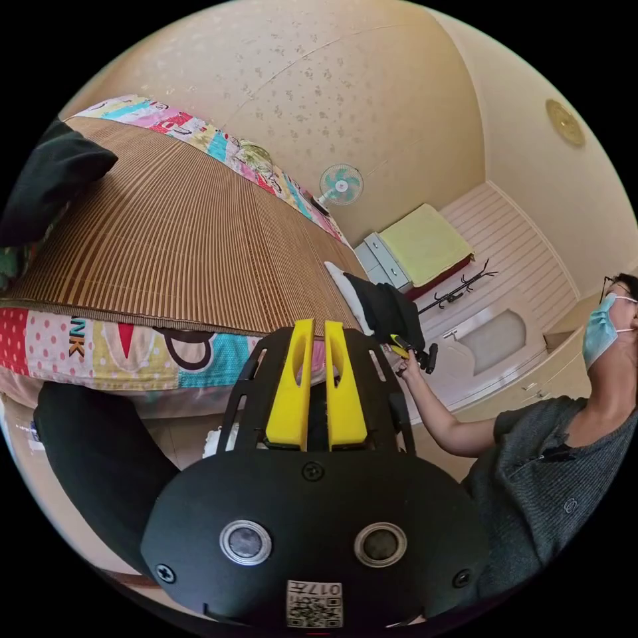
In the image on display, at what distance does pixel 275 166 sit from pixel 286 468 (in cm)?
181.7

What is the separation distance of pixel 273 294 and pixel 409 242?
89.09 inches

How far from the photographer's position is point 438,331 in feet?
6.963

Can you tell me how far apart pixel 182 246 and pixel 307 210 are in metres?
1.094

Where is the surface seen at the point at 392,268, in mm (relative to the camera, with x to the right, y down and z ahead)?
(826, -683, 2088)

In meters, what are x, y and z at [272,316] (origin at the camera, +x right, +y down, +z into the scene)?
(-0.109, -0.022, 0.394)

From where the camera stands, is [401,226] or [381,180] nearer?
[381,180]

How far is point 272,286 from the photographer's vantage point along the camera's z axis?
446 millimetres

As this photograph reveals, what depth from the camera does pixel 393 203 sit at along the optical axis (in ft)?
6.312

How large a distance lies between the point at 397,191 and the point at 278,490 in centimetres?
253.3

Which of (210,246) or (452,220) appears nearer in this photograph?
(210,246)

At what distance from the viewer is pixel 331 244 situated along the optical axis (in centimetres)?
108.5

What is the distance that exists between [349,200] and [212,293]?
157.4 centimetres

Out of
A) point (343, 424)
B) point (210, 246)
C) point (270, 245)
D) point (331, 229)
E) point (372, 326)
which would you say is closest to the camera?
point (343, 424)

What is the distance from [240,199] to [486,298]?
2632 mm

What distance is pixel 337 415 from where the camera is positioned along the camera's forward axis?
0.068 metres

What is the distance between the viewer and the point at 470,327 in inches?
73.85

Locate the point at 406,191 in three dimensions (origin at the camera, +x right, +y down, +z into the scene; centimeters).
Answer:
(100.3, -162.3, 178.2)

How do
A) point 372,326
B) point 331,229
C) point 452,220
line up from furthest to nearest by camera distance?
point 452,220 → point 331,229 → point 372,326

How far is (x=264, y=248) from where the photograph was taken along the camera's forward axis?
0.504 metres

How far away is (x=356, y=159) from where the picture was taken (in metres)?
1.333

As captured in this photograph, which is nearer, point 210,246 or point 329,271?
point 210,246

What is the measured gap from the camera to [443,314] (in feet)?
6.863
